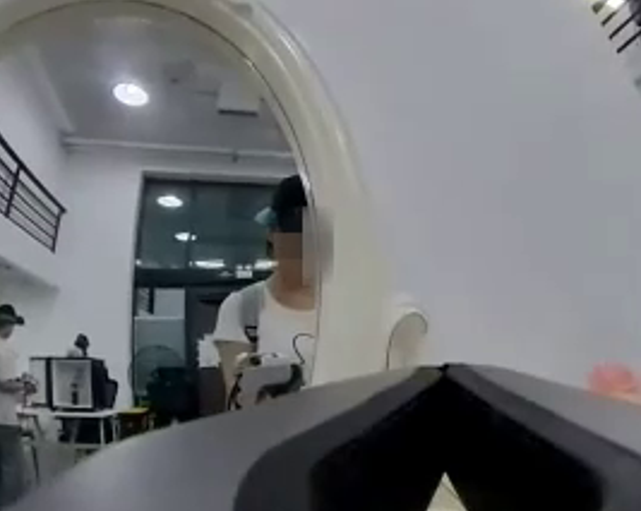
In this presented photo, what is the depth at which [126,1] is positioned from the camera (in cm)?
37.3

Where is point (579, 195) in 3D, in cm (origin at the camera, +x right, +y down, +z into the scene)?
(39.2, -8.1, 45.4)

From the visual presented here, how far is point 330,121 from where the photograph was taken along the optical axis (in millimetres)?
346

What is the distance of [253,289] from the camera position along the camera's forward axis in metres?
0.334

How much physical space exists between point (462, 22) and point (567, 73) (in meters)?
0.270

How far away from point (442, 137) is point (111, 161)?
380 mm

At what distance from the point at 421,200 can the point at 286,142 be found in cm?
16.1

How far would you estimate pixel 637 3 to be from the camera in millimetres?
1754

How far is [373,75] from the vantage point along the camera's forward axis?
0.435m

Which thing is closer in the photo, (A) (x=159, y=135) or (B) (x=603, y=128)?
(A) (x=159, y=135)

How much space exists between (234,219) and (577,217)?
1.512 ft

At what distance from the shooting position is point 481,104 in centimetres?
46.4

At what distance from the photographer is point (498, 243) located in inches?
15.75

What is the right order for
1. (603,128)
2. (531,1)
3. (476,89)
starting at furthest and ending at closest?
(531,1), (603,128), (476,89)

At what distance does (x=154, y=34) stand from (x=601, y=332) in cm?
68.5

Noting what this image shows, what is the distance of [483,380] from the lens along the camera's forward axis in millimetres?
97

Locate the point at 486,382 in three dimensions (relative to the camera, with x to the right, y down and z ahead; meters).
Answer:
(0.044, 0.038, 0.095)

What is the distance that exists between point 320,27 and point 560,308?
0.493 metres

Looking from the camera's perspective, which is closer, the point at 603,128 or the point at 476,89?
the point at 476,89

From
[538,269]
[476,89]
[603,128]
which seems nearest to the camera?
[538,269]

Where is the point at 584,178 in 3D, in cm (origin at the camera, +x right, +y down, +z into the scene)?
(42.0, -11.3, 46.9)

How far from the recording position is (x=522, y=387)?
8.7cm

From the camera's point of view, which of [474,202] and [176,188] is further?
[474,202]
